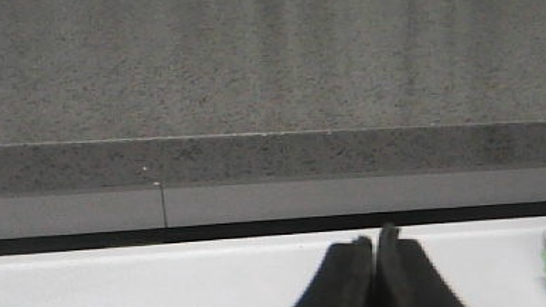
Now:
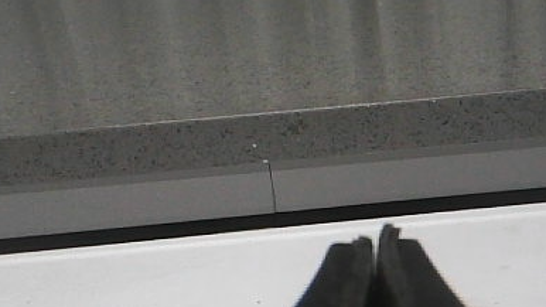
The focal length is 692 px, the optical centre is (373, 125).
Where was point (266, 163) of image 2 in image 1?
[157, 184]
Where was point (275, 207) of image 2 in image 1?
[163, 222]
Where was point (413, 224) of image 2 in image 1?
[303, 245]
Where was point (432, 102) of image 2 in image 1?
[327, 134]
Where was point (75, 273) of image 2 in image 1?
out of view
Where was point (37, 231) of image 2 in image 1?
out of view
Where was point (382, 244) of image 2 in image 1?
on the gripper
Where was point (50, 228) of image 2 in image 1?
out of view
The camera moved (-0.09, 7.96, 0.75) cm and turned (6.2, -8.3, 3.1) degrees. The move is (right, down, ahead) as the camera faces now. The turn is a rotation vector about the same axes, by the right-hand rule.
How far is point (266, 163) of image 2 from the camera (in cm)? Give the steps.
Same point in image 1: (157, 184)
Lens distortion: small
Without the rotation = (157, 184) rotated by (-6.2, 8.3, -3.1) degrees = (266, 266)
Shift in y = 266 - 163 = 103 px
Pixels from centre = 266 - 125 = 141 px
Depth = (focal length * move down - pixels from centre * move ahead) / shift = (692 * 7.96 - 141 * 0.75) / 103 = (5508.32 - 105.75) / 103 = 5402.57 / 103 = 52.5 cm
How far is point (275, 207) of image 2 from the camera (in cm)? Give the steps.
Same point in image 1: (163, 222)
Lens distortion: small
Without the rotation = (163, 222) rotated by (-6.2, 8.3, -3.1) degrees = (273, 304)
Shift in y = 304 - 207 = 97 px
Pixels from centre = 304 - 125 = 179 px
Depth = (focal length * move down - pixels from centre * move ahead) / shift = (692 * 7.96 - 179 * 0.75) / 97 = (5508.32 - 134.25) / 97 = 5374.07 / 97 = 55.4 cm
